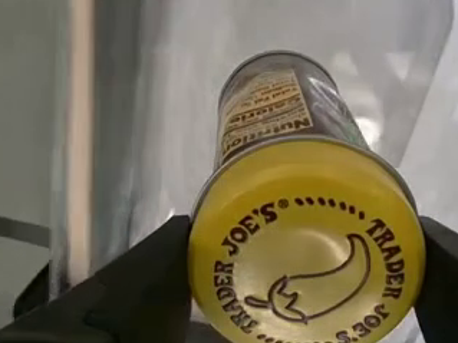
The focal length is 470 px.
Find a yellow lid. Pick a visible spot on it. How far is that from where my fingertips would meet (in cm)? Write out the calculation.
Where the fingertips would meet: at (302, 237), depth ≈ 11.0 cm
Yellow lid: at (307, 243), depth ≈ 9.1 cm
Ahead = object depth - fingertip depth = 9.1 - 11.0 = -1.9 cm
Right of the fingertips ≈ -0.1 cm
Down from the fingertips ≈ -0.2 cm
Total distance = √(ahead² + right² + down²) = √((-1.9)² + (-0.1)² + (-0.2)²) = 1.9 cm
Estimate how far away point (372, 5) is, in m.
0.23
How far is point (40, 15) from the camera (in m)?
0.25
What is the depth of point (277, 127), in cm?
10.8
